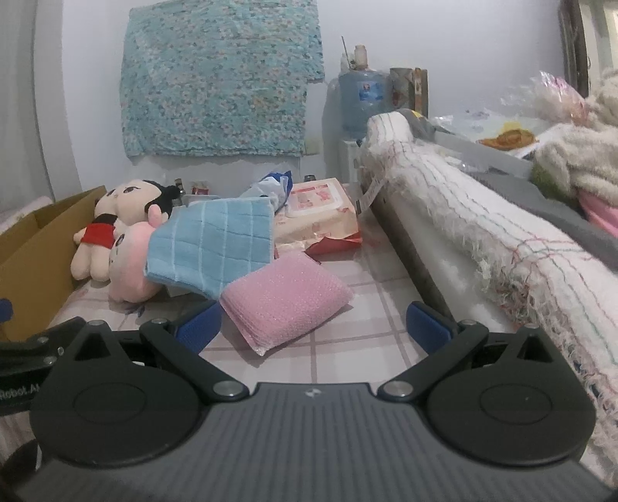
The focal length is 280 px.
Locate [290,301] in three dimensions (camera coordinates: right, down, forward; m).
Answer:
(-0.024, 0.069, 0.272)

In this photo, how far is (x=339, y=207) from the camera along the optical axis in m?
0.411

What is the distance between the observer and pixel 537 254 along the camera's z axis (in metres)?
0.146

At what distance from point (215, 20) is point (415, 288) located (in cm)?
193.8

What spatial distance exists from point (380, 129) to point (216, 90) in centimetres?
150.0

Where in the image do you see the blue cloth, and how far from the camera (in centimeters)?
[213, 247], 33.7 centimeters

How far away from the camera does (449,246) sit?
0.240 m

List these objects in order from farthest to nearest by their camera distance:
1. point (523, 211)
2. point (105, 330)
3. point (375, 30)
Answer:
1. point (375, 30)
2. point (523, 211)
3. point (105, 330)

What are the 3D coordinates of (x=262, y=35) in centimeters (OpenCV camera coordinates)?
(-33.0, -123.5, 143.5)

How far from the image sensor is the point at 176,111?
5.087ft

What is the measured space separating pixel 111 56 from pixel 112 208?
1.649 m

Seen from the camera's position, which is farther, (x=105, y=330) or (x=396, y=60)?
(x=396, y=60)

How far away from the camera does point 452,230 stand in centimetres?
23.4

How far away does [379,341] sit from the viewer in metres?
0.256

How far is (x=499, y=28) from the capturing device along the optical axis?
4.593 ft

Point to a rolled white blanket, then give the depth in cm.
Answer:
(483, 216), 21.3 cm

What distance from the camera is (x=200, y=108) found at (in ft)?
5.170

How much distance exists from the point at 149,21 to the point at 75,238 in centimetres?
189.4

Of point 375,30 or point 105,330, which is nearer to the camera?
point 105,330
